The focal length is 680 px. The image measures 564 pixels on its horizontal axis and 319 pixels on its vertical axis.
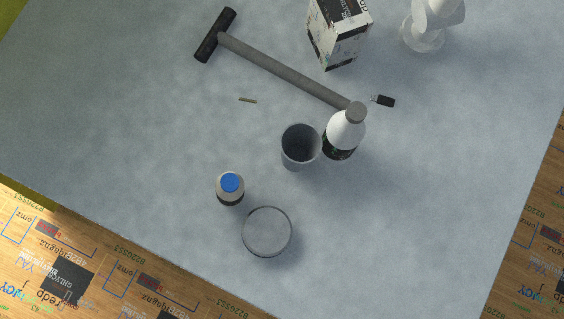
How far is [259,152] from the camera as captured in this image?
1.187 metres

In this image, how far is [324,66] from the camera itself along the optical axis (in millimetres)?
1213

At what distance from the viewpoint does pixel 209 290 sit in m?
1.921

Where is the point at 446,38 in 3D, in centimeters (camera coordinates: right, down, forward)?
(30.9, -22.7, 126.0)

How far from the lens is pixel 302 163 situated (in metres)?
1.072

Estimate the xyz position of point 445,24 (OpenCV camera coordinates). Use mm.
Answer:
(275, -227, 1127)

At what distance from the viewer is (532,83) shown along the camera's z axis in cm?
125.1

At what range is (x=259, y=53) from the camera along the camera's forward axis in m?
1.203

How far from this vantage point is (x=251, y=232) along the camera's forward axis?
3.675 ft

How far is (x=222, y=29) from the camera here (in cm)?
121.0

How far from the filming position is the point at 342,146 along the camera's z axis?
105.9 centimetres

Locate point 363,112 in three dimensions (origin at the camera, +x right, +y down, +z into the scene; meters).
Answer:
(0.118, -0.068, 0.973)
